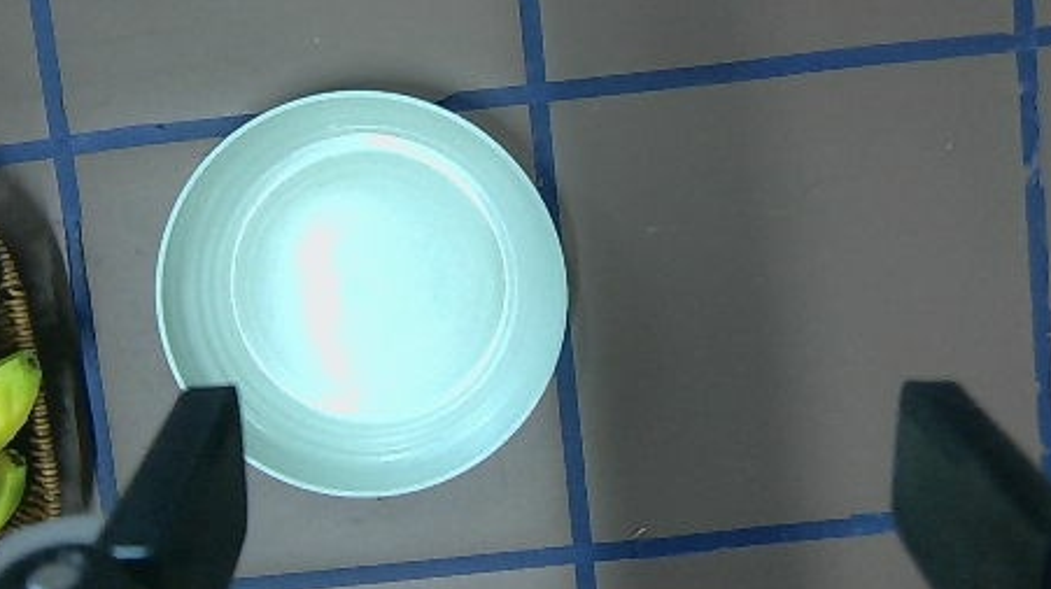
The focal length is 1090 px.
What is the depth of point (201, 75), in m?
0.53
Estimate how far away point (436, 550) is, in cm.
55.4
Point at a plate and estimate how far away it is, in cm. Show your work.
Position in the image: (360, 268)
Edges: (228, 137), (499, 444)
Size in pixels = √((499 − 228)² + (444 − 137)²) = 409 px
Real size ≈ 19.6 cm
Distance from the camera = focal length × real size / size in pixels = 1090 × 19.6 / 409 = 52.2 cm
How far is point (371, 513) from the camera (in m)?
0.55
